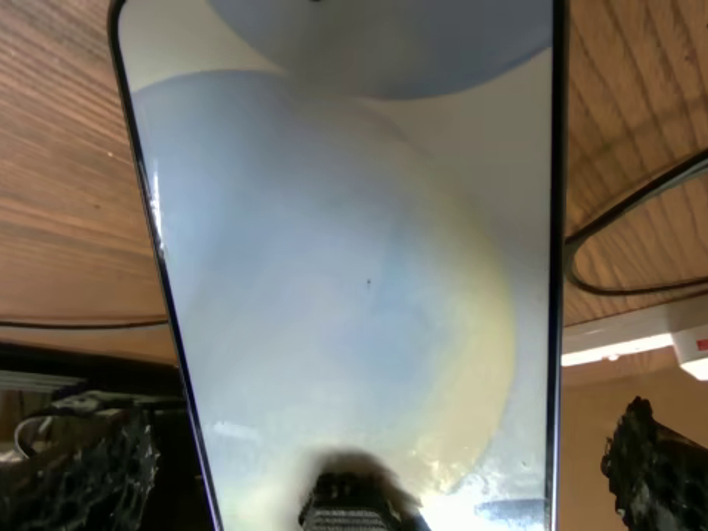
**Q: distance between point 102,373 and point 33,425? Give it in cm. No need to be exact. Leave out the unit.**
7

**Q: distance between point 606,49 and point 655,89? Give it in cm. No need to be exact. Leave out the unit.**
3

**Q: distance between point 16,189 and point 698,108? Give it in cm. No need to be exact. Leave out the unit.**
24

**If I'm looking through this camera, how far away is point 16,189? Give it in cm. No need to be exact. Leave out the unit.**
18

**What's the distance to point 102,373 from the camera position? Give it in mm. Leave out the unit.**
395

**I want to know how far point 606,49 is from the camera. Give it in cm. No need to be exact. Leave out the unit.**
13

